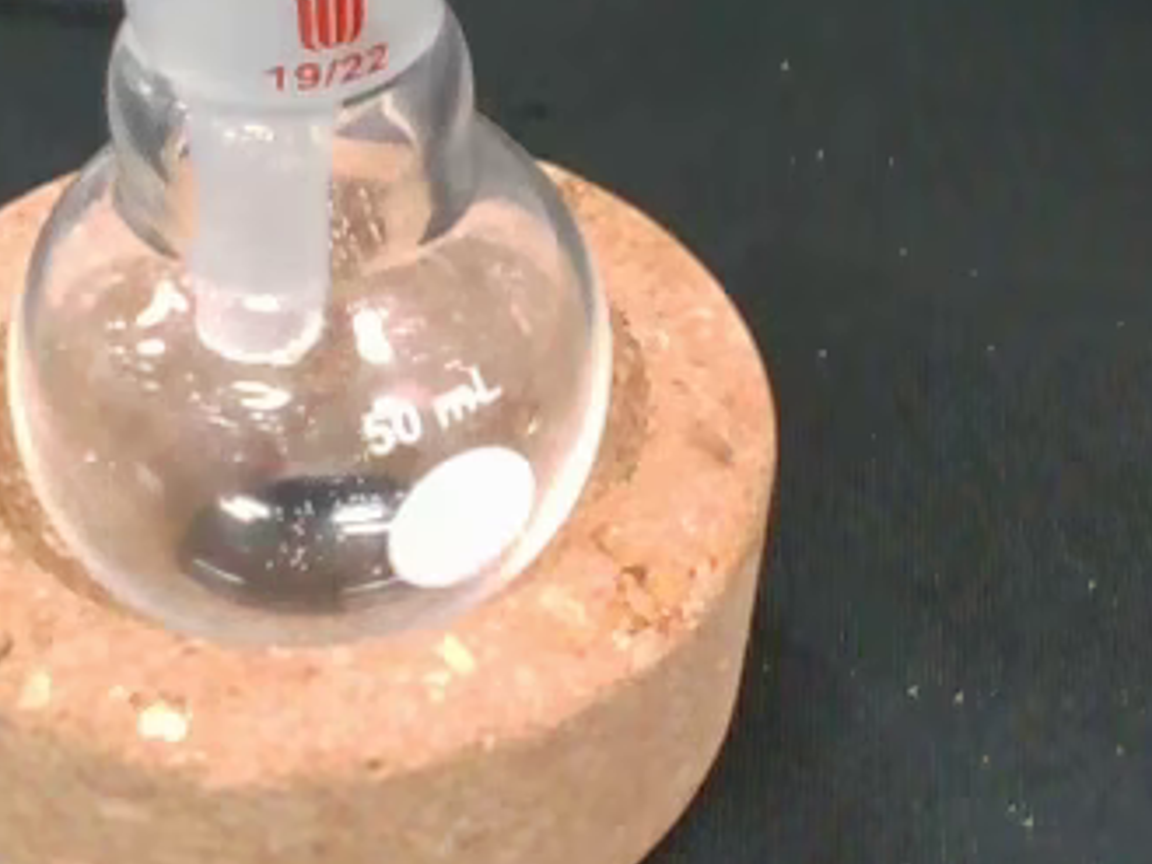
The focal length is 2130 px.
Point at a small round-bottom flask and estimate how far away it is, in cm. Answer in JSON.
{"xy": [330, 477], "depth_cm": 16.2}
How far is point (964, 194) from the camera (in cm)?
26.4
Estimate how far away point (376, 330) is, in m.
0.163
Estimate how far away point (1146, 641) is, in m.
0.209
